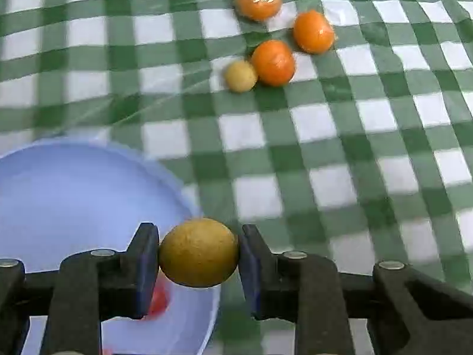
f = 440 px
**Given a 2 cm finger opening, is the orange at pixel (273, 61) too wide?**
yes

**Relative to where the blue plate at pixel (55, 198) is, is the small yellow fruit at pixel (201, 249) farther from the lens or closer to it?**
closer

**Consider the small yellow fruit at pixel (201, 249). Is the blue plate at pixel (55, 198) to its right or its left in the image?**
left

**Going from the blue plate at pixel (55, 198) to the orange at pixel (273, 61), what are the camera-frame left/right, up/down and forward/back distances? Report lengths in centimetres.**
16 cm right, 10 cm up and 6 cm forward

